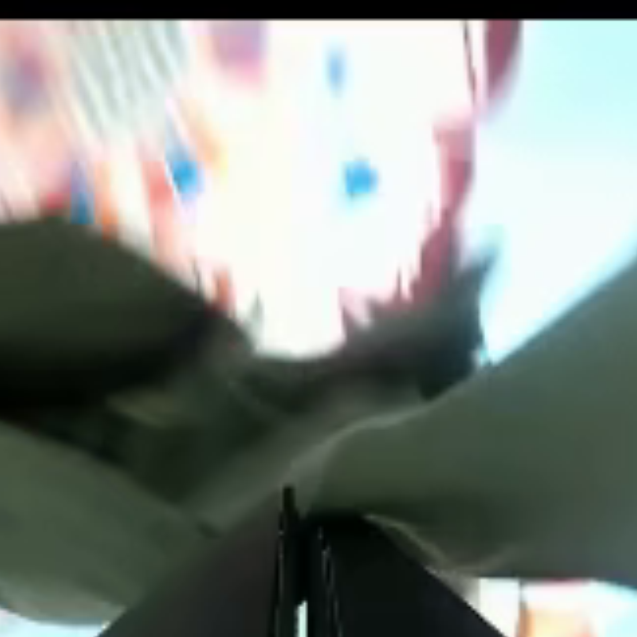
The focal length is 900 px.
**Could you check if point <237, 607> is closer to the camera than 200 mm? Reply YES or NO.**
YES.

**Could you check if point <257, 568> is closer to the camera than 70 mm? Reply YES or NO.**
NO.

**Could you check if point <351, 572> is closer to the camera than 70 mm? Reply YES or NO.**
NO.

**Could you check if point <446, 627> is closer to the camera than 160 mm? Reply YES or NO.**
YES.

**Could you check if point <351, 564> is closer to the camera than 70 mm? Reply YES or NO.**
NO.

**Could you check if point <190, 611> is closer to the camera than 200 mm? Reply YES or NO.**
YES.

